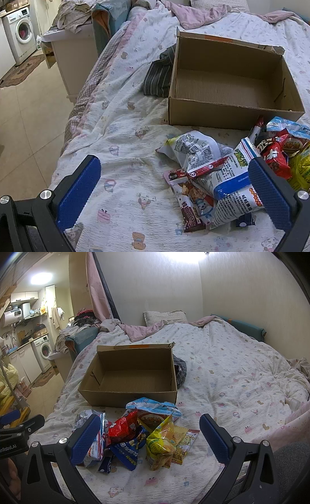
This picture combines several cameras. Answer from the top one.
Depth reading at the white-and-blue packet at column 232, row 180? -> approximately 19.3 cm
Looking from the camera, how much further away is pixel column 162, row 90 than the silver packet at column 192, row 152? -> approximately 17.3 cm
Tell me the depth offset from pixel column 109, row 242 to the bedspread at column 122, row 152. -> approximately 12.5 cm
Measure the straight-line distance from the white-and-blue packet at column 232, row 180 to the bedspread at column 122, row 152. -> approximately 20.2 cm
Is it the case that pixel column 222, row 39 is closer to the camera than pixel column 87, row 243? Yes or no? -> no
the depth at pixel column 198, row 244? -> approximately 19.2 cm
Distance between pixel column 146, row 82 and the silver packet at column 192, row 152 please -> approximately 24.5 cm
